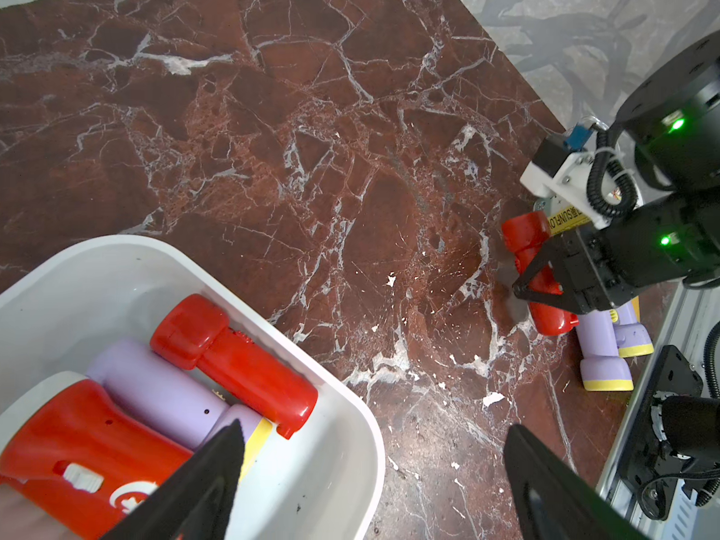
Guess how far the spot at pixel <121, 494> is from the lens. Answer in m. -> 0.166 meters
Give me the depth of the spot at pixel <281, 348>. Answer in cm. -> 21.4 centimeters
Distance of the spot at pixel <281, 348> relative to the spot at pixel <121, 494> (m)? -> 0.105 meters
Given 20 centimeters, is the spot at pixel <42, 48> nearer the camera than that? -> no
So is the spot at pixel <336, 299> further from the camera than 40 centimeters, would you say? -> no
